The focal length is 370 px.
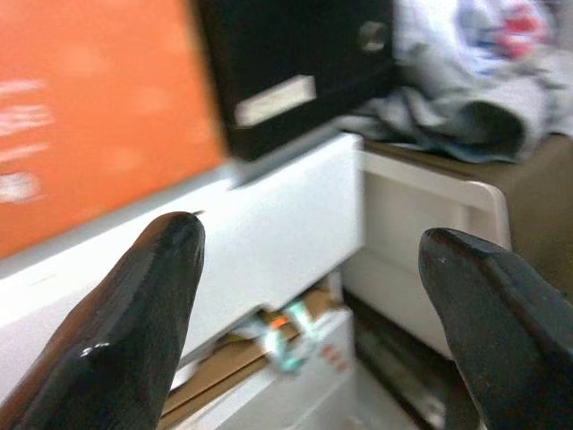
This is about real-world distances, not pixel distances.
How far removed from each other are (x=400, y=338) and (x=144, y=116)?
1.361ft

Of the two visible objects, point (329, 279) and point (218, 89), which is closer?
point (218, 89)

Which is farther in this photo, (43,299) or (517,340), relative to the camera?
(43,299)

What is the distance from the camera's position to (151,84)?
0.816 feet

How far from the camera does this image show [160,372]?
7.0 centimetres

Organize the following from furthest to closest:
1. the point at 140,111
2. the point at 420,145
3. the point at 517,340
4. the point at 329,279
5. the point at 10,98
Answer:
the point at 329,279, the point at 420,145, the point at 140,111, the point at 10,98, the point at 517,340

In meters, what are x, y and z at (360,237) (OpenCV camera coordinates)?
(0.084, 0.029, 0.440)

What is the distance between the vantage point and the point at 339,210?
1.378 ft

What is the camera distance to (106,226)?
0.894ft

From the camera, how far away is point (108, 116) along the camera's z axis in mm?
239

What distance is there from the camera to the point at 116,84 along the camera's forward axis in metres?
0.24

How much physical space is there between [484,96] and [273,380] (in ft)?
1.31

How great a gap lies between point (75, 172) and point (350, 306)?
0.42 metres

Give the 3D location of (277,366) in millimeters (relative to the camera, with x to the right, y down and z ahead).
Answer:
(-17, 193, 460)

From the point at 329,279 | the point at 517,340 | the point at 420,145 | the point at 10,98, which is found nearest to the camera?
the point at 517,340

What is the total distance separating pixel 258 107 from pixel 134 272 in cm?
24.5

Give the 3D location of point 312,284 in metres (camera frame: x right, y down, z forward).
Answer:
(0.027, 0.091, 0.470)

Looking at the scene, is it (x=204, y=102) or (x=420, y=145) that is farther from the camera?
(x=420, y=145)

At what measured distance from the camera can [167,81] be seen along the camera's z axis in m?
0.26

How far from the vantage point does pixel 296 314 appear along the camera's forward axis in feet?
1.47

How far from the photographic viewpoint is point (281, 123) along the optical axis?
0.32m

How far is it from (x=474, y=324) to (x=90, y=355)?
7.0cm

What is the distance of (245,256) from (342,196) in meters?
0.13
